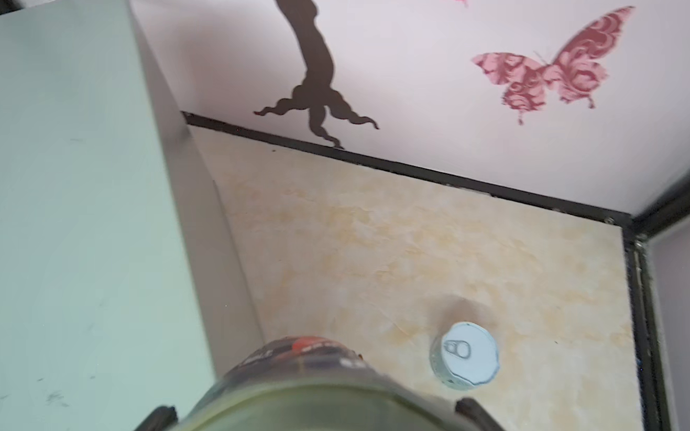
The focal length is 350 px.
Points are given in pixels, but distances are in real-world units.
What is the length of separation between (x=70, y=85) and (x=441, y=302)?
528 mm

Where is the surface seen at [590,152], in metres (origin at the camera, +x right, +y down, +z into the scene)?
(0.395, -0.095, 0.609)

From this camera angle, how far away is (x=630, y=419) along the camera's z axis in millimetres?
500

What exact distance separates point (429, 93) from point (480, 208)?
20.9 centimetres

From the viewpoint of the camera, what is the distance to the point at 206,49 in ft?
2.032

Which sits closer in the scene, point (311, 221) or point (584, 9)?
point (584, 9)

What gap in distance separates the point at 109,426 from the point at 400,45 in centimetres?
54.1

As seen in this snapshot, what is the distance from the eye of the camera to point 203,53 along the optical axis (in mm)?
626

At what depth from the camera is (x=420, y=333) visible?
0.541 m

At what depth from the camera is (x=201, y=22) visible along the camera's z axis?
1.897ft

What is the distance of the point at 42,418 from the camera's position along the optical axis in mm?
167

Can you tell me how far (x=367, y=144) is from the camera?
0.708 meters

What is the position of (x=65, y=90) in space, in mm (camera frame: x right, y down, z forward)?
(-232, -97, 274)

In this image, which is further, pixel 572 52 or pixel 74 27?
pixel 572 52

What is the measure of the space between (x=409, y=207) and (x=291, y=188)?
21.9 cm

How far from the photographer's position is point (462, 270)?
23.27 inches

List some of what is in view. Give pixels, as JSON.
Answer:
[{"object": "dark-blue can", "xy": [300, 355]}]

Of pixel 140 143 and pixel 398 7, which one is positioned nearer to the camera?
pixel 140 143
